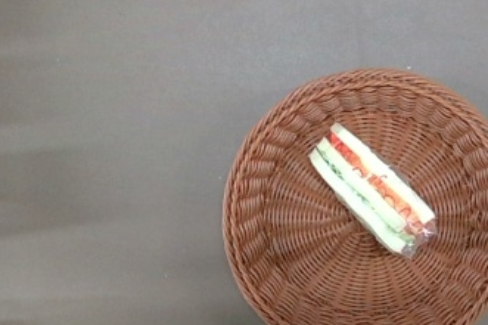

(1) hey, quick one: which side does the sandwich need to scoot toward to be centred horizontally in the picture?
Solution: left
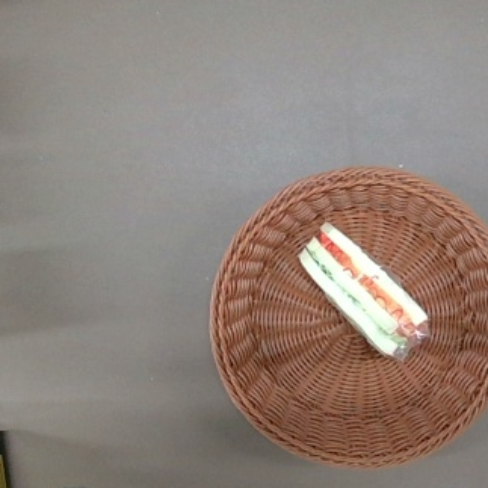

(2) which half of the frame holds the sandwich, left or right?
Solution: right
